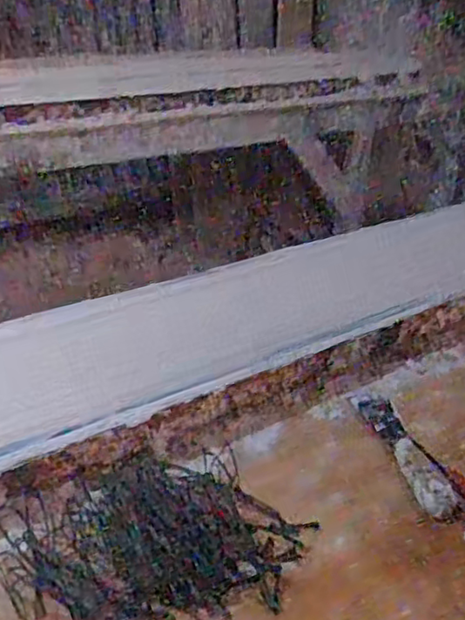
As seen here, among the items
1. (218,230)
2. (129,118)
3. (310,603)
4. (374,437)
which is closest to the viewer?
(310,603)

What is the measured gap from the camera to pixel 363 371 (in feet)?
2.321

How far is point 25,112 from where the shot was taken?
4.603ft

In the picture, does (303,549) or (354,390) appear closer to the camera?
(303,549)

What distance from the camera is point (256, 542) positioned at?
50.4 cm

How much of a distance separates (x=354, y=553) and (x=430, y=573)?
0.063 meters

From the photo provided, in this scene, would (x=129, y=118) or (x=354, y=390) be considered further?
(x=129, y=118)

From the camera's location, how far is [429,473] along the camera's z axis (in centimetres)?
56.0

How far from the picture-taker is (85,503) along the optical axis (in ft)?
1.740

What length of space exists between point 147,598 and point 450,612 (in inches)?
9.06

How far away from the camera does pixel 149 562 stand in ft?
1.609

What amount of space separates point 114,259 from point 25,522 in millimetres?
981

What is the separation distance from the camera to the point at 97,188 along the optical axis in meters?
1.422

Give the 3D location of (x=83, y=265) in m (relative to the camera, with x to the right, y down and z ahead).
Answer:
(-0.321, -0.093, 1.454)

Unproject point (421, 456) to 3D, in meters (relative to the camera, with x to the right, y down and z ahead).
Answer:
(0.177, 0.137, 0.576)

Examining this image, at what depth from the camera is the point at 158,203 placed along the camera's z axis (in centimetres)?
138.2

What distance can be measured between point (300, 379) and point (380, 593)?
0.252m

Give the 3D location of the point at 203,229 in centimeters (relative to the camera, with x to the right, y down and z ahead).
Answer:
(-5.6, -16.2, 135.2)

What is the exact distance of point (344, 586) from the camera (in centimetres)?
48.3

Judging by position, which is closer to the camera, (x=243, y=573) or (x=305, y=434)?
(x=243, y=573)

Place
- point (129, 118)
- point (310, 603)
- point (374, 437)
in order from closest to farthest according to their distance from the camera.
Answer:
point (310, 603), point (374, 437), point (129, 118)

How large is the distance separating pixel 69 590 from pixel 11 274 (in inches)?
42.37

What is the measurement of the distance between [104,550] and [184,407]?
15.0cm
